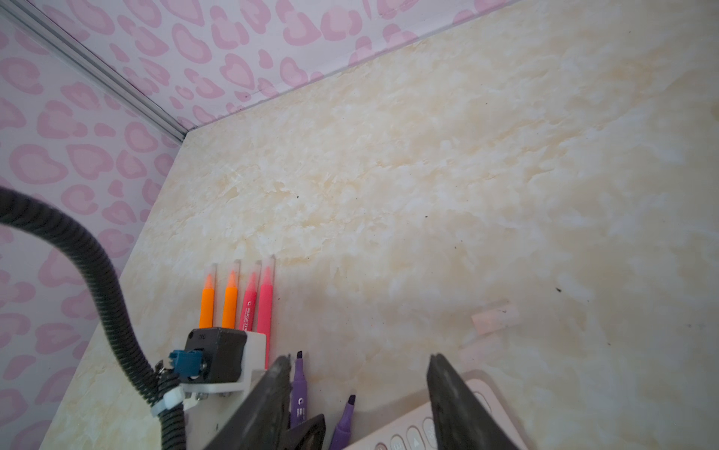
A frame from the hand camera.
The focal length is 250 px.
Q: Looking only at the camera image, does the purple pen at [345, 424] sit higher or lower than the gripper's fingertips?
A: lower
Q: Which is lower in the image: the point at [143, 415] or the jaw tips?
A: the point at [143, 415]
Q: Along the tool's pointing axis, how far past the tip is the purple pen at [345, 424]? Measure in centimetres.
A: 6.5 centimetres
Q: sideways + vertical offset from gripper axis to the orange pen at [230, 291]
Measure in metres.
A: left: 0.173 metres and down: 0.146 metres
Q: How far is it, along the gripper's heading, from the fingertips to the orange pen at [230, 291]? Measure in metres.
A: 0.215 metres
